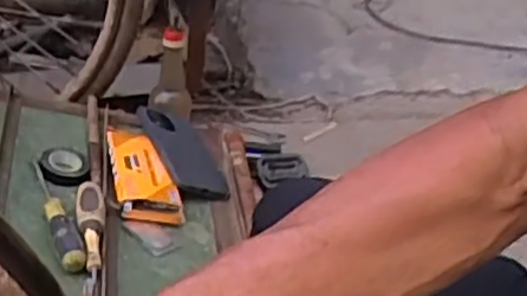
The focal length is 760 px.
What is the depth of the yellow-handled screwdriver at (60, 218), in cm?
82.4
